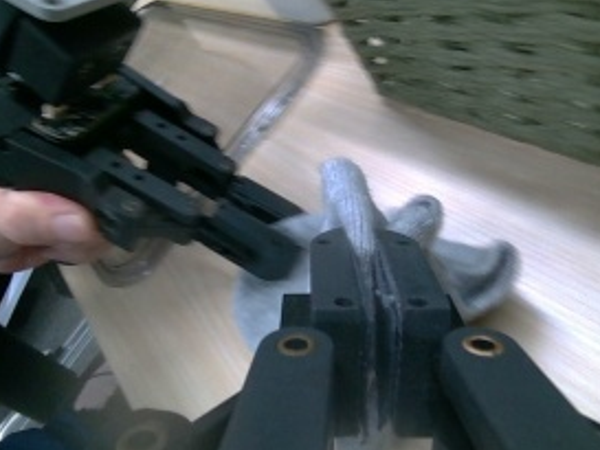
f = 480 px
What's the camera-distance offset of pixel (139, 398) beyond pixel (561, 227)?
Answer: 71 millimeters
Please determine whether pixel (473, 227) is closer to the camera than pixel (132, 288).
Answer: Yes
Which is further off, pixel (152, 339) or pixel (486, 233)?
Answer: Pixel (152, 339)
What depth does the camera see pixel (148, 374) at?
Answer: 237 millimeters
How far are pixel (486, 233) and pixel (132, 288) from each other?
Answer: 198 millimeters
